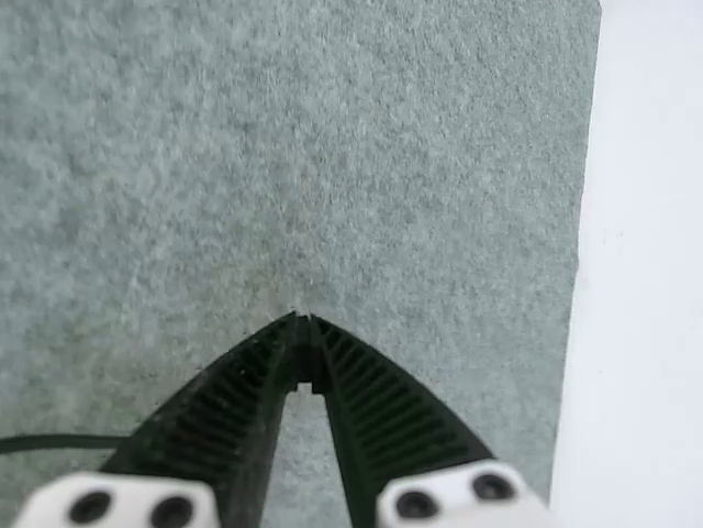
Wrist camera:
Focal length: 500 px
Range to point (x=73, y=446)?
7.2 inches
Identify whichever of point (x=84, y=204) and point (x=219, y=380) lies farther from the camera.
point (x=84, y=204)
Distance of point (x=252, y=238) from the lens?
9.3 inches
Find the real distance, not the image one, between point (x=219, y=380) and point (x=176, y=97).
6.0 inches
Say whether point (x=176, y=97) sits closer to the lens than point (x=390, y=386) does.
no
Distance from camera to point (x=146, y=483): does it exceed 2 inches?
yes
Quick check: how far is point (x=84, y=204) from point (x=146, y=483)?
5.7 inches
